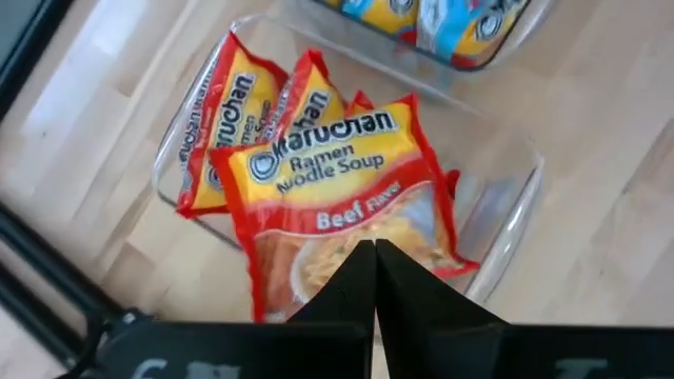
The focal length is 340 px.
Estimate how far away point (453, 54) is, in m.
0.221
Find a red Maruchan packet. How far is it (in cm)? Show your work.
Location: (335, 185)
Endpoints: (239, 240), (444, 182)
Size in pixels = √((444 - 239)² + (240 - 182)²) = 213 px
Actual size ≈ 13.3 cm
Depth = focal length × actual size / size in pixels = 340 × 13.3 / 213 = 21.2 cm
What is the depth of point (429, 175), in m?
0.204
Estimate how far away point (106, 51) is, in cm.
40.2
